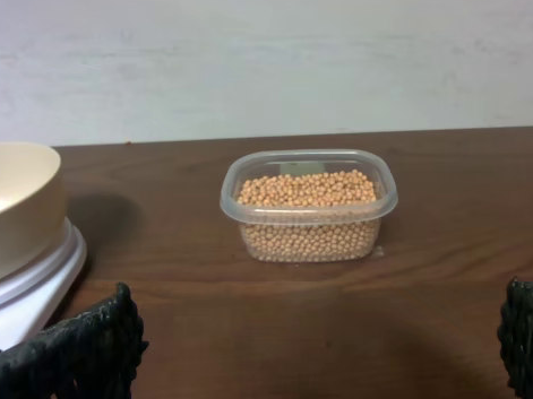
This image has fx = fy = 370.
Looking at the image, the scale at column 5, row 312 is positioned relative to the bowl at column 9, row 190 in this vertical direction: down.
On the horizontal axis of the image, the gripper is positioned relative to the scale at column 5, row 312 on the right.
The correct sideways move for the gripper to avoid the bowl at column 9, row 190 is to the right.
